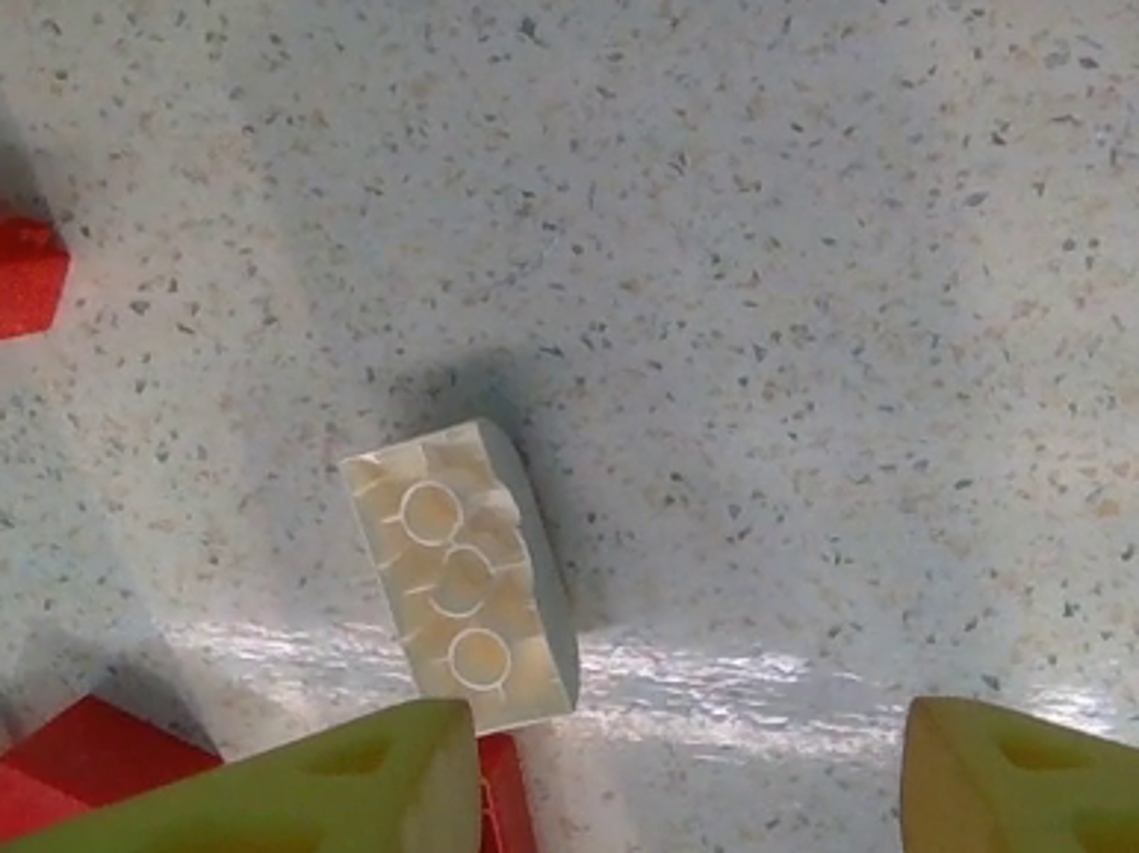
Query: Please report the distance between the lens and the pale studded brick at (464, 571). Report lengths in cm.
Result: I'd say 23.7 cm.
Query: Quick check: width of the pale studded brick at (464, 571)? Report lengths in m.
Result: It measures about 0.035 m.
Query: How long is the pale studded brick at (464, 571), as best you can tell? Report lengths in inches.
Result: 2.5 in or so.
